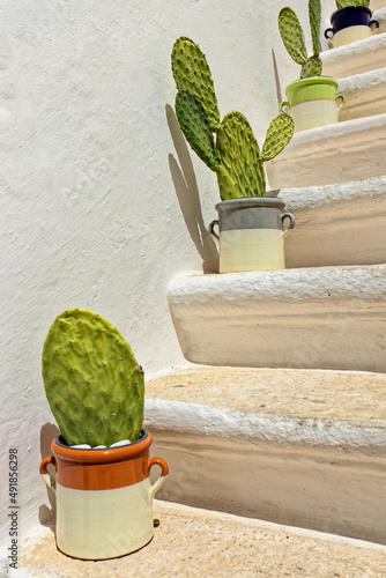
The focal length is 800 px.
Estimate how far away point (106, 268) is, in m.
1.584
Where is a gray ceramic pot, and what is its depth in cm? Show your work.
Pixel: (251, 234)
Edge pixels: (229, 272), (273, 193)
Size in pixels = sqrt((273 - 229)^2 + (272 - 193)^2) = 90 px
True size: about 19.8 cm
Distance from the camera = focal length * true size / size in pixels = 800 * 19.8 / 90 = 176.0 cm
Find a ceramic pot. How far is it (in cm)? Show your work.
Pixel: (103, 497)
Edge pixels: (89, 558), (114, 447)
Size in pixels = sqrt((114 - 89)^2 + (558 - 447)^2) = 114 px
True size: about 18.3 cm
Distance from the camera = focal length * true size / size in pixels = 800 * 18.3 / 114 = 128.4 cm
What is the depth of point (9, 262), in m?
1.398
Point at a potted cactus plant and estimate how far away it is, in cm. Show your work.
Pixel: (98, 438)
Edge pixels: (80, 309), (110, 556)
Size in pixels = sqrt((110 - 80)^2 + (556 - 309)^2) = 249 px
True size: about 40.7 cm
Distance from the camera = focal length * true size / size in pixels = 800 * 40.7 / 249 = 130.8 cm
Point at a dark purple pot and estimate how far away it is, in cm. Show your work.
Pixel: (350, 19)
Edge pixels: (325, 30), (371, 14)
Size in pixels = sqrt((371 - 325)^2 + (30 - 14)^2) = 49 px
True size: about 16.3 cm
Distance from the camera = focal length * true size / size in pixels = 800 * 16.3 / 49 = 266.1 cm
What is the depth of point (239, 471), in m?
1.406
